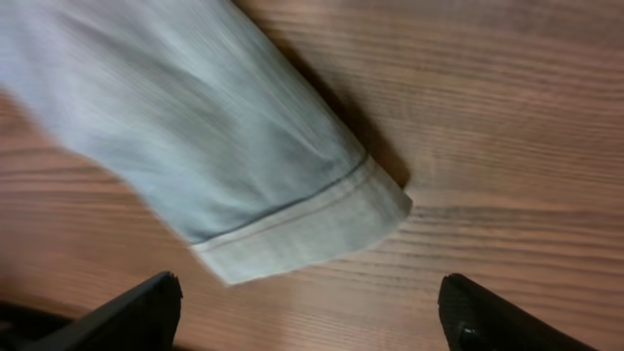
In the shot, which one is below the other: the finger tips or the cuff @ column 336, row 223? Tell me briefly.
The finger tips appear below the cuff @ column 336, row 223 in the shot.
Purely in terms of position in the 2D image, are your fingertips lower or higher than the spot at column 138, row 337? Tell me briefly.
The fingertips are higher in the 2D image.
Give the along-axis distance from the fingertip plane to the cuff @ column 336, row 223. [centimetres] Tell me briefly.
About 6cm.
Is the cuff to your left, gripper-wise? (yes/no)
No
